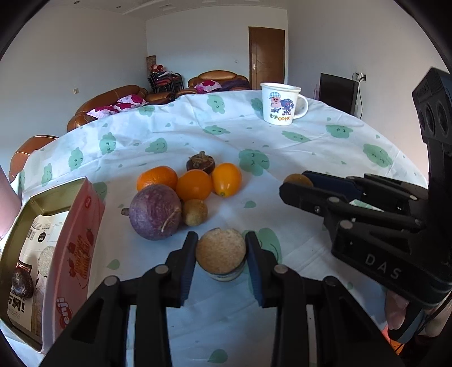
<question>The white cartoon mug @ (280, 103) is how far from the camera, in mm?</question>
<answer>The camera is 339 mm from the white cartoon mug @ (280, 103).</answer>
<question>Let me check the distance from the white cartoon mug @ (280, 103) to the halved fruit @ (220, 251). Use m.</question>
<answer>That's roughly 0.362 m.</answer>
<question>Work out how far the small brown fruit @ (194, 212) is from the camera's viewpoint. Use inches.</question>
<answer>Roughly 6.0 in.</answer>
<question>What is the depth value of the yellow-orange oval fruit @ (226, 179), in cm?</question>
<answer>18.1 cm.</answer>
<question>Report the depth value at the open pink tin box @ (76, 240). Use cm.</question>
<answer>I'd estimate 11.6 cm.</answer>
